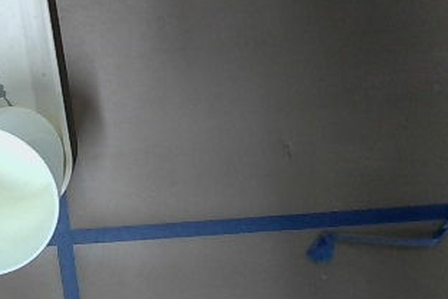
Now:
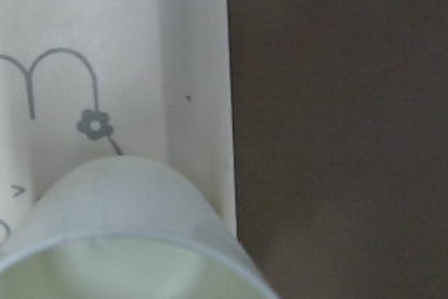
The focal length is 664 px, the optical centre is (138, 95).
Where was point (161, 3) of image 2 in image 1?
[24, 27]
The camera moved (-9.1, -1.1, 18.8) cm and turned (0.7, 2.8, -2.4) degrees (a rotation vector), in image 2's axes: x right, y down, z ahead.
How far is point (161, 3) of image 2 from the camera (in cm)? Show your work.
In image 1: (24, 27)
Lens distortion: small
Corrected for the turn = (24, 27) rotated by (-0.7, -2.8, 2.4) degrees = (-7, 29)
Disparity in x = -7 - 161 = -168 px
Pixels from centre = -7 - 138 = -145 px
Depth = (focal length · move right - pixels from centre · move ahead) / disparity = (664 · (-9.1) - (-145) · 18.8) / (-168) = (-6042.4 - (-2726)) / (-168) = -3316.4 / (-168) = 19.7 cm
